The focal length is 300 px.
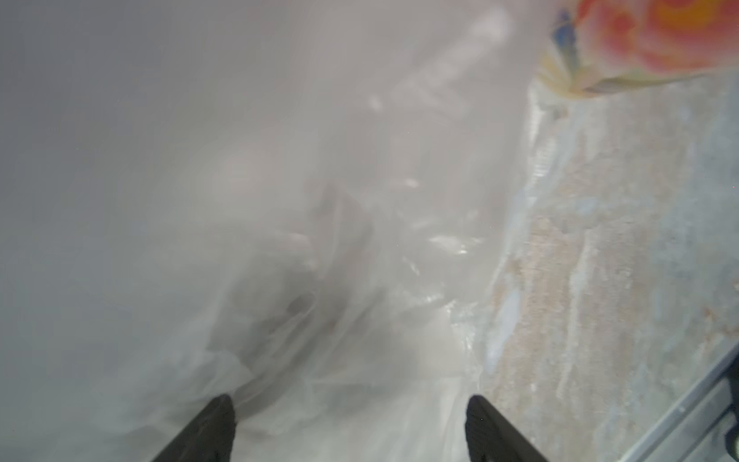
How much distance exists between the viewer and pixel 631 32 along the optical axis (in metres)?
0.091

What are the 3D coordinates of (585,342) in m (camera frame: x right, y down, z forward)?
(0.105, 0.051, 0.152)

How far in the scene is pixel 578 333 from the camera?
0.490ft

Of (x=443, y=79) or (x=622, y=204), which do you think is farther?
(x=622, y=204)

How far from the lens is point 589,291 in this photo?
5.82 inches

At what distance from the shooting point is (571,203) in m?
0.136

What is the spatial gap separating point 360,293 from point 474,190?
0.188 ft

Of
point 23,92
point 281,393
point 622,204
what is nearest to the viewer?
point 23,92

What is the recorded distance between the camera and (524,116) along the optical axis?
4.79 inches

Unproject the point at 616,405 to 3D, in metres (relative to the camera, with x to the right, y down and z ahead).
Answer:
(0.134, 0.089, 0.168)

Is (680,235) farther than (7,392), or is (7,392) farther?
(680,235)

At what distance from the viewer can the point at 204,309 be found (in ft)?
0.300

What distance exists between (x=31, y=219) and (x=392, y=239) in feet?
0.340

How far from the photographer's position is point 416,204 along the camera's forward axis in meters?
0.111

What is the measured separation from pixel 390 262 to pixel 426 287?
1.8cm

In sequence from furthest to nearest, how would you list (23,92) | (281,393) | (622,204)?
(622,204), (281,393), (23,92)

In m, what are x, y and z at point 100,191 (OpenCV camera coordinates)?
(-0.074, -0.010, 0.079)

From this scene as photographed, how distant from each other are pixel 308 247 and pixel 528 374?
118 millimetres

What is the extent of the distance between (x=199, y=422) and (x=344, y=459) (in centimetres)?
6.3

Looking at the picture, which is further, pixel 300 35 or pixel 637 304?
pixel 637 304

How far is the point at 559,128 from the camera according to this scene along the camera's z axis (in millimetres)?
128

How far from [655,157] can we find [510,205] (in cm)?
8.5

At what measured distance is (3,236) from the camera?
73mm
